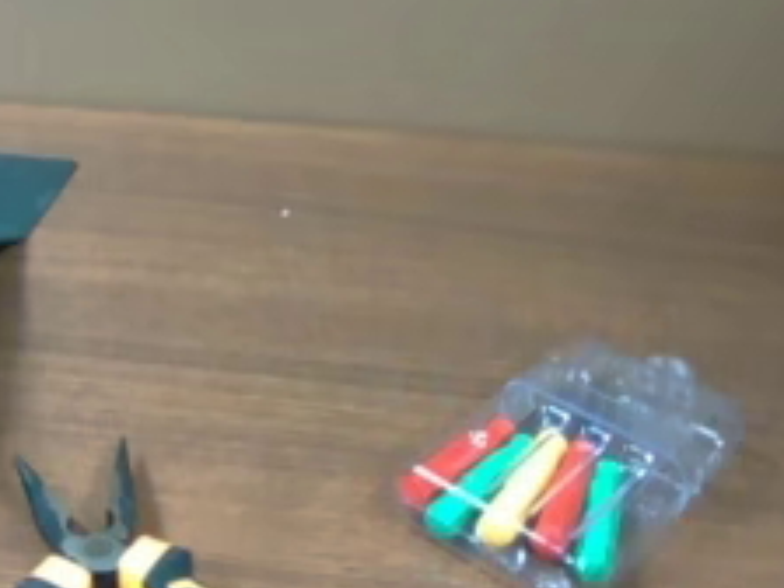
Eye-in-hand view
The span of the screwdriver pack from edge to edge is 73 mm.
